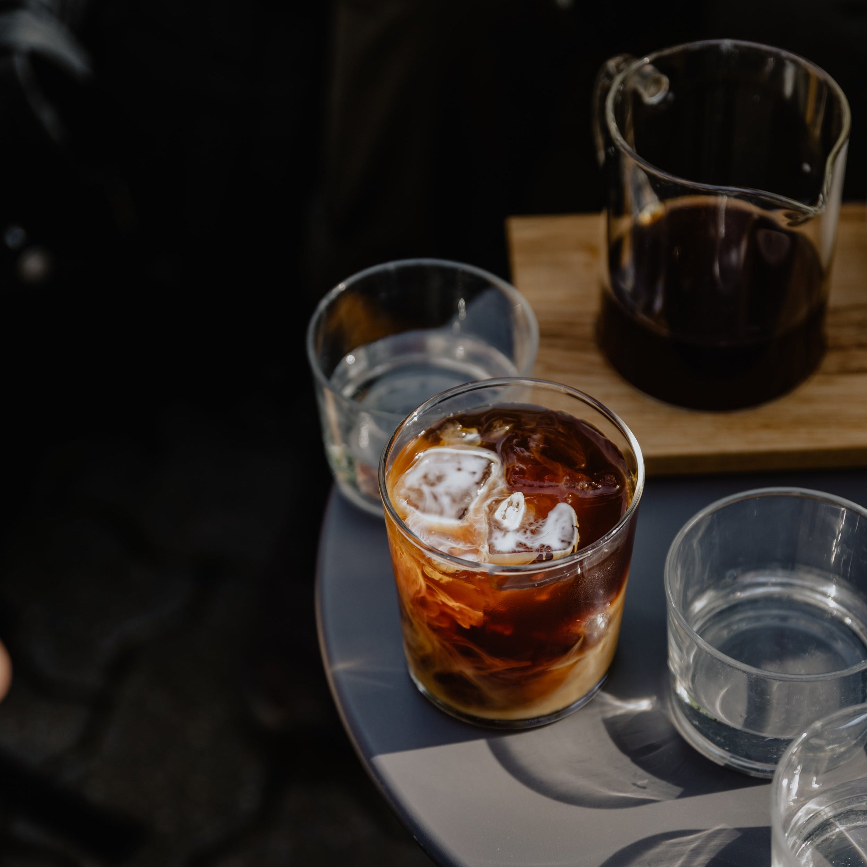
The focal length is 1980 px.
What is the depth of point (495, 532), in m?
0.73
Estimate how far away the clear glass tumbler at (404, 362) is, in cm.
85.0
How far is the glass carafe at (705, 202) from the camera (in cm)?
81.2
